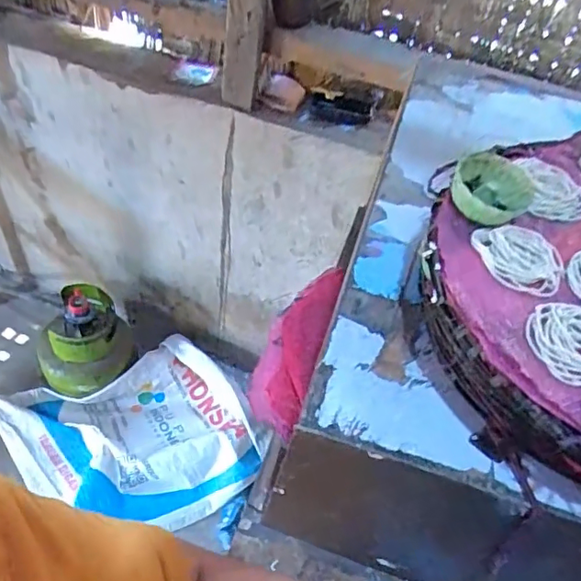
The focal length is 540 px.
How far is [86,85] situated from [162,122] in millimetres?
167

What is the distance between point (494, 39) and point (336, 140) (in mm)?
280

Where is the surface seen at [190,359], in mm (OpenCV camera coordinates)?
(-285, 200, 1457)

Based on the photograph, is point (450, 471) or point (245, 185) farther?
point (245, 185)

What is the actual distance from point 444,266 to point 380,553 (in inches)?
11.89

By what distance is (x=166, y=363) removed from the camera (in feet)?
4.703

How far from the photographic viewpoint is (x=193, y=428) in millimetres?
1402

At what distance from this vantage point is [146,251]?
4.640 ft

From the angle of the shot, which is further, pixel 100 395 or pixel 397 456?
pixel 100 395

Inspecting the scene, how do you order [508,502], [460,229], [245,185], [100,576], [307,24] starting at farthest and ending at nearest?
[245,185] > [307,24] > [460,229] > [508,502] > [100,576]

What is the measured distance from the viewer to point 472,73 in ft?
2.596

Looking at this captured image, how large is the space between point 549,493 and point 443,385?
107 mm

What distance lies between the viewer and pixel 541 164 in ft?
1.716

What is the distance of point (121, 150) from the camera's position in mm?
1197

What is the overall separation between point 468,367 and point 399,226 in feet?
0.620

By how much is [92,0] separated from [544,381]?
1072 millimetres

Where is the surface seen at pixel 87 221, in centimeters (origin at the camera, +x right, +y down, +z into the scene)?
(-54.2, -16.8, 141.5)

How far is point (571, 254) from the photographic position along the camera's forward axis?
0.451 metres

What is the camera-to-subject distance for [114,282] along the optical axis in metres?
1.517

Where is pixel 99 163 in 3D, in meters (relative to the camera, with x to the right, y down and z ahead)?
(-0.443, -0.274, 1.253)

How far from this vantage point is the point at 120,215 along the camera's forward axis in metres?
1.366

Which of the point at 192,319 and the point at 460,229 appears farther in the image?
the point at 192,319

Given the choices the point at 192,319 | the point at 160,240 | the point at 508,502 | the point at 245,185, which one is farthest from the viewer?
the point at 192,319
